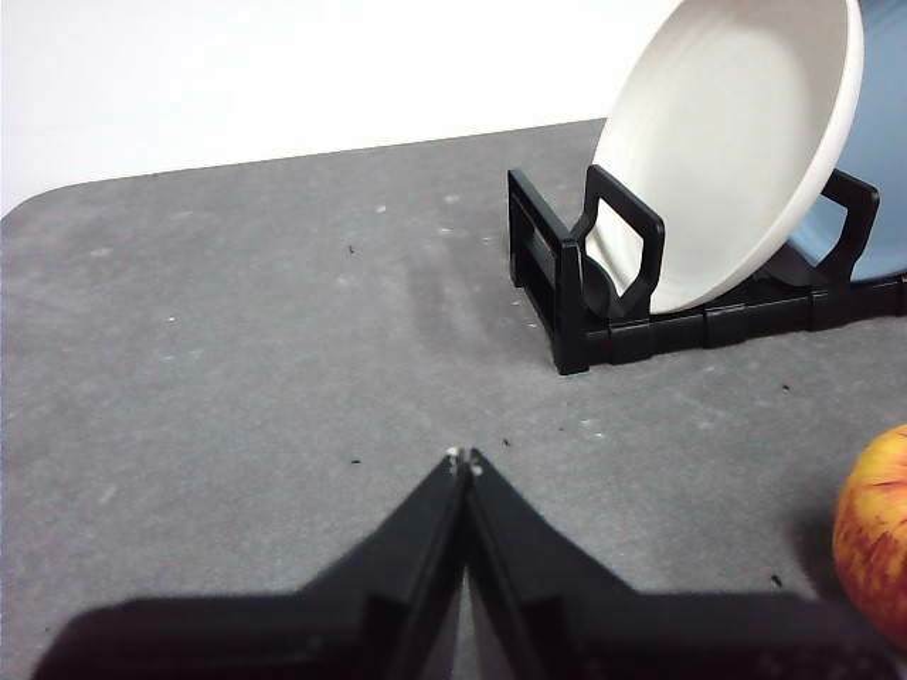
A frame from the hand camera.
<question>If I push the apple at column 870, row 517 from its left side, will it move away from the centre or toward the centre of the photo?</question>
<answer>away from the centre</answer>
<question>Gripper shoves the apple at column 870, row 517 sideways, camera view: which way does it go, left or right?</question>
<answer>right</answer>
